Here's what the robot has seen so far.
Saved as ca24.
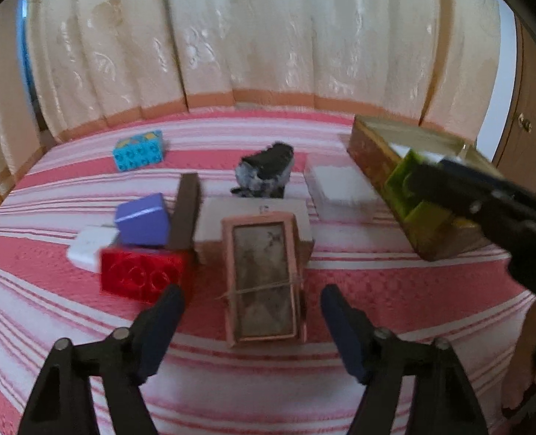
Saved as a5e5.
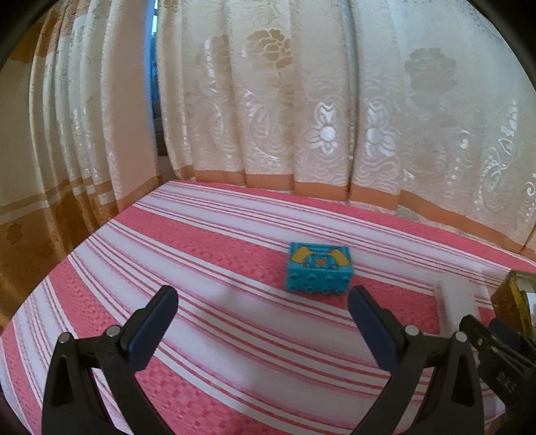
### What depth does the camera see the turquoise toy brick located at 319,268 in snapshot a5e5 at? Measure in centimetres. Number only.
17.9

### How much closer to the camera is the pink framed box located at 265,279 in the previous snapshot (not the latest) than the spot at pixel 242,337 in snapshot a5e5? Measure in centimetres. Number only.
3.5

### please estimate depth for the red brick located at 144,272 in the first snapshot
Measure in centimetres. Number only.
11.7

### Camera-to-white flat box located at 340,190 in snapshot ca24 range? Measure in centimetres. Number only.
19.1

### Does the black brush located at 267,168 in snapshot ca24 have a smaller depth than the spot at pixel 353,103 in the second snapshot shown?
yes

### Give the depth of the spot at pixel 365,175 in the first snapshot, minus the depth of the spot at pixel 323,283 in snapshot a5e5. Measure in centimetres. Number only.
7.1

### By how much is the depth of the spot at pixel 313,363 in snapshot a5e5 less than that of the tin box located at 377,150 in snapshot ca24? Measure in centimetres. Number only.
8.6

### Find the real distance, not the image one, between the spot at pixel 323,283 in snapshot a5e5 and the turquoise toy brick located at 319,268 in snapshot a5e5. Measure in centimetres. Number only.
1.7

